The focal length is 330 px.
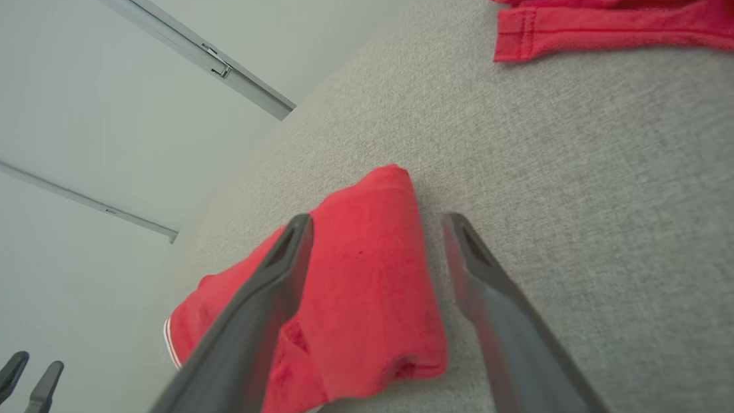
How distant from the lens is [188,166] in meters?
0.919

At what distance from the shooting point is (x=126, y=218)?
1095 mm

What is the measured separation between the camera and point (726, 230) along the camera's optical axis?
8.5 centimetres

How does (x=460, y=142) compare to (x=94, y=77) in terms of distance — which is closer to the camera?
(x=460, y=142)

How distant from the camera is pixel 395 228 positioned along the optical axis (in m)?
0.135

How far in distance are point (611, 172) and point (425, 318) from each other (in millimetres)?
81

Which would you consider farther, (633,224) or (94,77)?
(94,77)

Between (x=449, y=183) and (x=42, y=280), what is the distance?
127.9 cm

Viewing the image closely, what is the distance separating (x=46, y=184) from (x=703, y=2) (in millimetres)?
1337

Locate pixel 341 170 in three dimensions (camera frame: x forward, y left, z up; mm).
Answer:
(236, 18, 26)

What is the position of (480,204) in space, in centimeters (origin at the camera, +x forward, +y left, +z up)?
(14.2, -4.9, 0.1)

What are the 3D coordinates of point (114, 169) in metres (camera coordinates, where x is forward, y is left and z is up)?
(0.893, 0.704, 0.103)

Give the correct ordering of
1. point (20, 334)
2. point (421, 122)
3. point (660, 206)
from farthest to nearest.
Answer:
point (20, 334) > point (421, 122) > point (660, 206)

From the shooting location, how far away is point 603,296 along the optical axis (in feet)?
0.334

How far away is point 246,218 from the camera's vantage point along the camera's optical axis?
1.155 ft

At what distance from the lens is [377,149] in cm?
21.1

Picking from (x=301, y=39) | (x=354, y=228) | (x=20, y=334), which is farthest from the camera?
(x=20, y=334)

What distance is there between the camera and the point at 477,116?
0.531 feet

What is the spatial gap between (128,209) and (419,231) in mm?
1212

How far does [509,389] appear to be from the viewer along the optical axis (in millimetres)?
63

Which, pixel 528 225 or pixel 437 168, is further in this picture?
pixel 437 168

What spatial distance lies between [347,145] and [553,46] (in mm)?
145

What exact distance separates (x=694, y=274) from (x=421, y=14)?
0.234 meters
